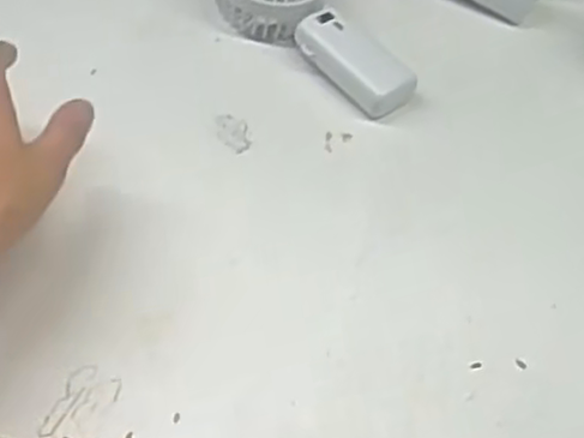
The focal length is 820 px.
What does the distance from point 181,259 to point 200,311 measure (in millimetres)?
42

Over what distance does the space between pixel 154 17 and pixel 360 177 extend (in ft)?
0.740

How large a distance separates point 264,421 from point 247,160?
203mm

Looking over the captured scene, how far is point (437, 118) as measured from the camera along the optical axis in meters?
0.649

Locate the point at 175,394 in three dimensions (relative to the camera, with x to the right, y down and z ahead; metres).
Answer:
(-0.066, 0.099, 0.453)

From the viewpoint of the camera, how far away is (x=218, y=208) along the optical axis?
21.69 inches

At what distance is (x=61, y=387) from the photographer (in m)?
0.446

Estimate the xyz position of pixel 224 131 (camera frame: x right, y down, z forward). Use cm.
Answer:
(-4.9, -6.3, 59.3)

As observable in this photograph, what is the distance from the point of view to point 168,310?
0.489 meters

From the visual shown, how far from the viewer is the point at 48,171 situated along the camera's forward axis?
0.434 meters

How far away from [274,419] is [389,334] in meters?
0.094

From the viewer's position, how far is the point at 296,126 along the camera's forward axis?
0.606 metres

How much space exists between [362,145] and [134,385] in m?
0.253

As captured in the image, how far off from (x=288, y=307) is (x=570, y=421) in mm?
176

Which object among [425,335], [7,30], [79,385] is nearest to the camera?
[79,385]

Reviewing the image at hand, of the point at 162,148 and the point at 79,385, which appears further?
the point at 162,148

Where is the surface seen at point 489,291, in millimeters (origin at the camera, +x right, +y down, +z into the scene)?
(126, 47, 532)

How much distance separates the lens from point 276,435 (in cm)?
44.6

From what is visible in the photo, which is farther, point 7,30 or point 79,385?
point 7,30

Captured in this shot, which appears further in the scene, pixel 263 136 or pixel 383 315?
pixel 263 136

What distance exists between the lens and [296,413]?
45.6 cm

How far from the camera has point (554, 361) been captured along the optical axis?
1.642 ft

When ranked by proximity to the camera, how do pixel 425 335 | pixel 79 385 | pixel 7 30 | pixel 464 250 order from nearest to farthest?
pixel 79 385 → pixel 425 335 → pixel 464 250 → pixel 7 30
